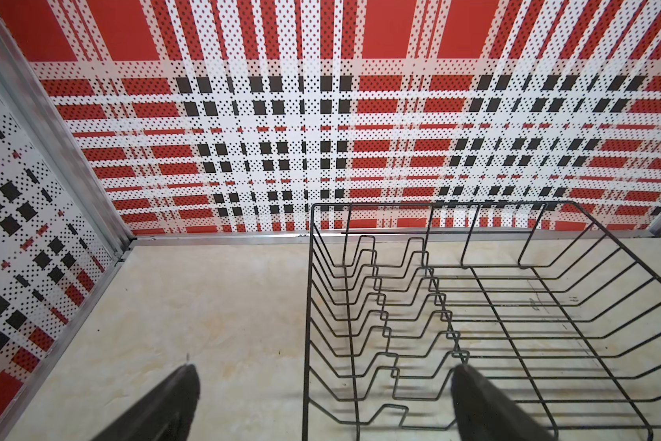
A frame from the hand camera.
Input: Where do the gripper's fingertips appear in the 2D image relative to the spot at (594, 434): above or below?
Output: Above
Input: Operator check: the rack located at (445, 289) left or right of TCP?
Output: Right
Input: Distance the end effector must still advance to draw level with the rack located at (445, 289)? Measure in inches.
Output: Around 12.1 in
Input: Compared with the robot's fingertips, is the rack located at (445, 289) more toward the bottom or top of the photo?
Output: Top
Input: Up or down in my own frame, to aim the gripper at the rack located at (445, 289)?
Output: Down
